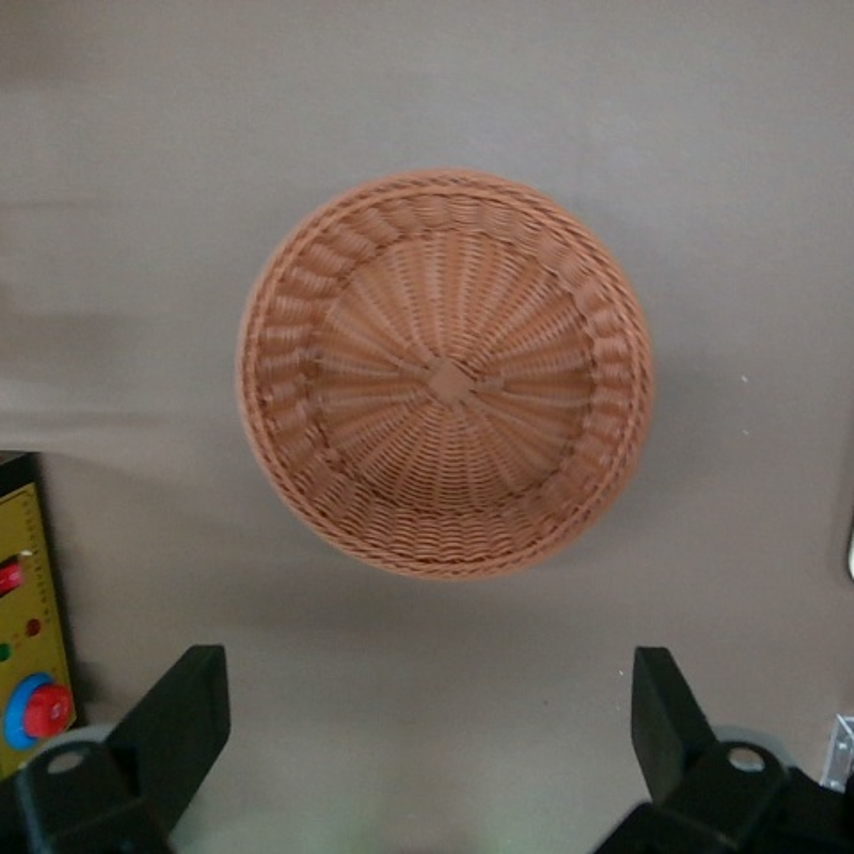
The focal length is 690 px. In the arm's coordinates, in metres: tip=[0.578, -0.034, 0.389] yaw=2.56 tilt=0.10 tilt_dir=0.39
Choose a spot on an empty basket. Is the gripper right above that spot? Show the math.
Empty basket: at (445, 372)
Where the gripper would land: (494, 385)
Gap right in the picture ≈ -0.036 m
Gap up in the picture ≈ 0.010 m
Picture right, in the arm's axes = (cos(yaw), sin(yaw)) = (cos(2.56), sin(2.56)) = (-0.836, 0.549)
Picture up, in the arm's axes = (-sin(yaw), cos(yaw)) = (-0.549, -0.836)
Move = gap right · picture right + gap up · picture up = -0.036 · (-0.836, 0.549) + 0.010 · (-0.549, -0.836) = (0.025, -0.028) m
Goal = tip + move = (0.578, -0.034) + (0.025, -0.028) = (0.603, -0.062) m
Distance to move = √(0.025² + (-0.028)²) = 0.038 m
Lined up (within 0.02 m)? 0.038 ≥ 0.02, so no
